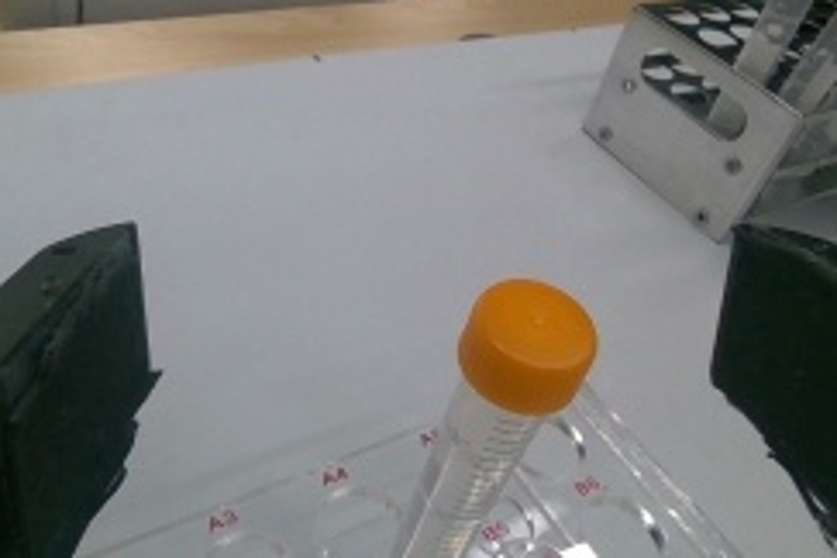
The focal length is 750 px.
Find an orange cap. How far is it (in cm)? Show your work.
Pixel: (521, 359)
Edge pixels: (470, 318), (587, 377)
Apparent span = sqrt((587 - 470)^2 + (377 - 318)^2) = 131 px
True span: about 2.1 cm
Depth = focal length * true span / apparent span = 750 * 2.1 / 131 = 12.0 cm
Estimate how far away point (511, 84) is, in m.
0.45
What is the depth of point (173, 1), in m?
1.95
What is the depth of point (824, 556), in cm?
23.9
